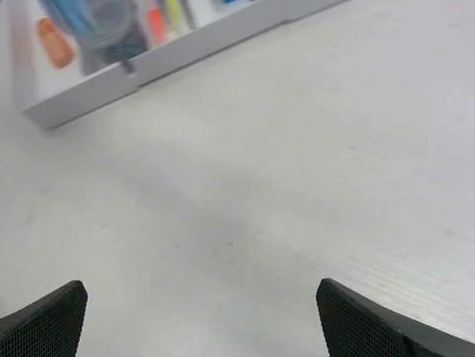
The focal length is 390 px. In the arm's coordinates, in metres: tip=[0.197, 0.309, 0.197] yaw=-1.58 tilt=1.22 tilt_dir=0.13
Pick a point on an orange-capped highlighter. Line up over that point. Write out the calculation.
Orange-capped highlighter: at (59, 50)
Going straight down, the gripper lands at: (283, 326)
Gap right in the image ≈ -0.243 m
Gap up in the image ≈ 0.328 m
Image right, in the arm's axes = (cos(yaw), sin(yaw)) = (cos(-1.58), sin(-1.58)) = (-0.009, -1.000)
Image up, in the arm's axes = (-sin(yaw), cos(yaw)) = (1.000, -0.009)
Move = gap right × image right + gap up × image up = -0.243 × (-0.009, -1.000) + 0.328 × (1.000, -0.009) = (0.330, 0.240) m
New position = tip + move = (0.197, 0.309) + (0.330, 0.240) = (0.527, 0.549) m
Length of the move = √(0.330² + 0.240²) = 0.408 m
Lined up already (within 0.02 m)? 0.408 ≥ 0.02, so no
